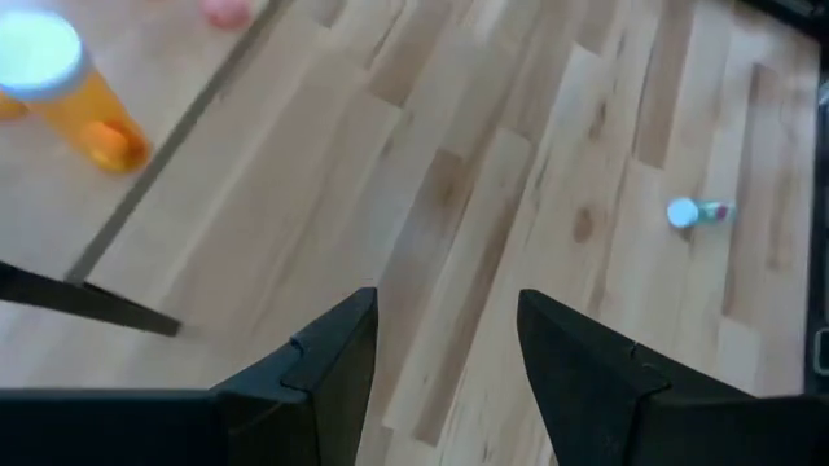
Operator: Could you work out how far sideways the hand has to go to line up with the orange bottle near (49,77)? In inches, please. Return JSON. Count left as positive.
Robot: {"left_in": 4.5}
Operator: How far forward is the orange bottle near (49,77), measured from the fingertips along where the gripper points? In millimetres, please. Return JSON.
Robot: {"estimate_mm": 28}
